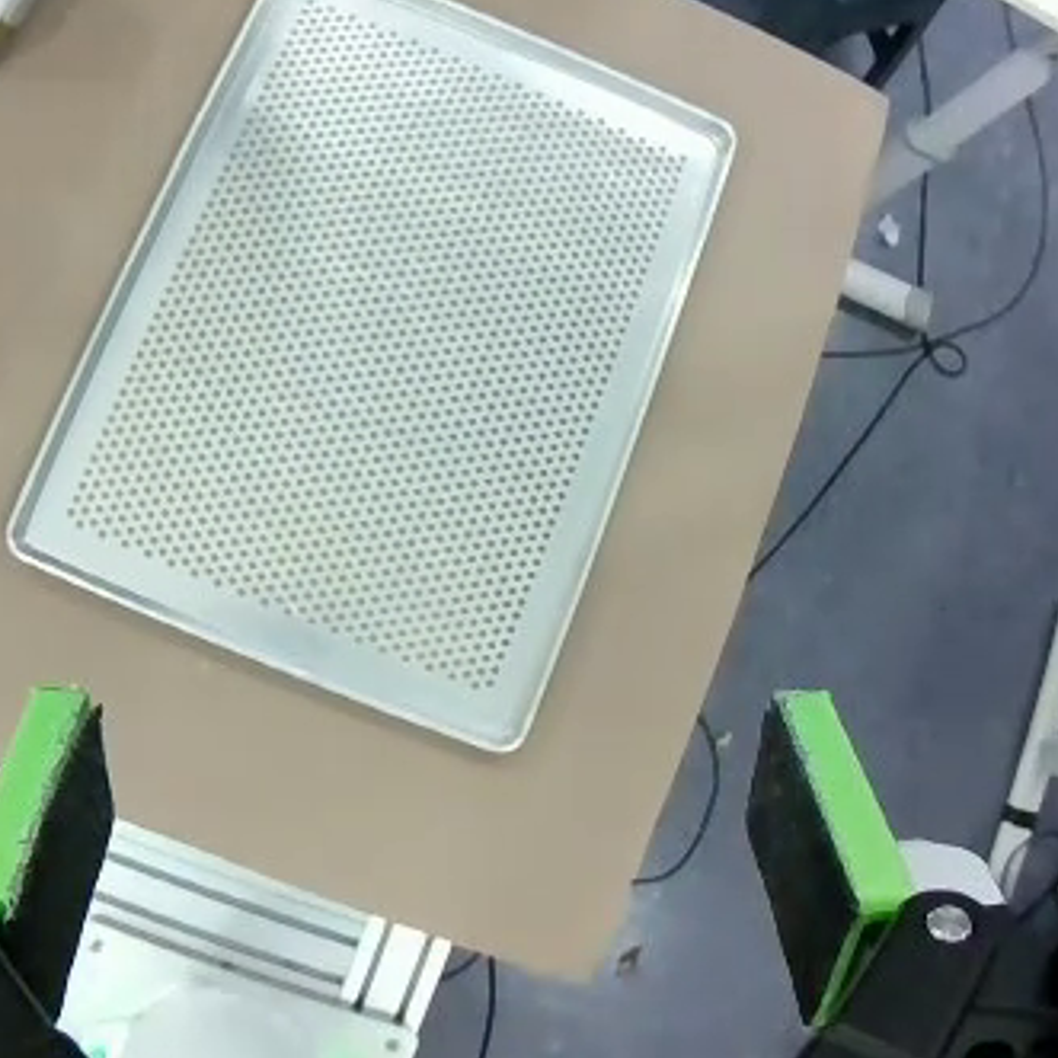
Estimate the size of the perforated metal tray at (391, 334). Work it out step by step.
Real size ≈ 40.7 cm
Opposite edges: (254, 661), (519, 30)
Apparent size = √((519 − 254)² + (661 − 30)²) = 684 px
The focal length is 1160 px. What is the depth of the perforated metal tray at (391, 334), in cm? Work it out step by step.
Distance = focal length × real size ÷ apparent size = 1160 × 40.7 ÷ 684 = 69.0 cm
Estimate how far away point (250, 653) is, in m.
0.615
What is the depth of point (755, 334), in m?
0.687
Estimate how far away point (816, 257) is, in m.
0.701
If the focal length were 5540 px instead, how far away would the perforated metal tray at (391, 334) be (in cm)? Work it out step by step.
Distance = focal length × real size ÷ apparent size = 5540 × 40.7 ÷ 684 = 329.6 cm
